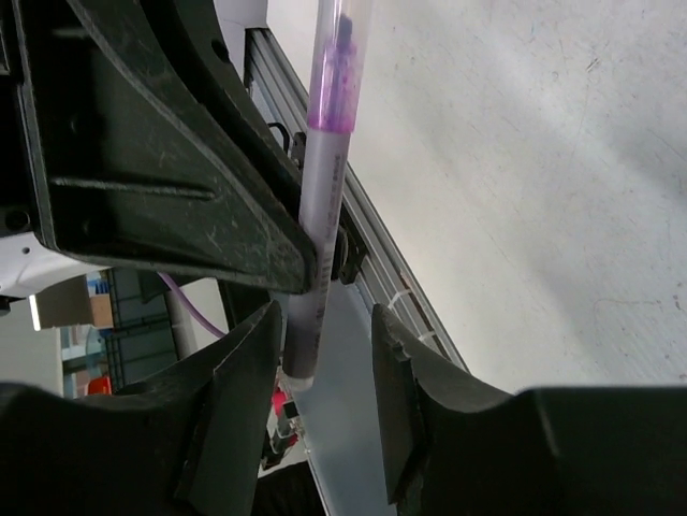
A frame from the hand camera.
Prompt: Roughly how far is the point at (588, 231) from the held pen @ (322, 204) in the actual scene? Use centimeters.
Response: Roughly 16.2 cm in a straight line.

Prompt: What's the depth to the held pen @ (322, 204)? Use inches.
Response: Depth: 4.3 in.

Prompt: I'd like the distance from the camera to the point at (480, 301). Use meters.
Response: Depth: 0.290 m.

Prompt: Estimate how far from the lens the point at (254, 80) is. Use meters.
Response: I'd estimate 0.659 m.

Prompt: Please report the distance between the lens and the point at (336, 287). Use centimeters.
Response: Roughly 52.6 cm from the viewpoint.

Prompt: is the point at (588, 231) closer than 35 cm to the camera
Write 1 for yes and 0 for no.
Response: 1

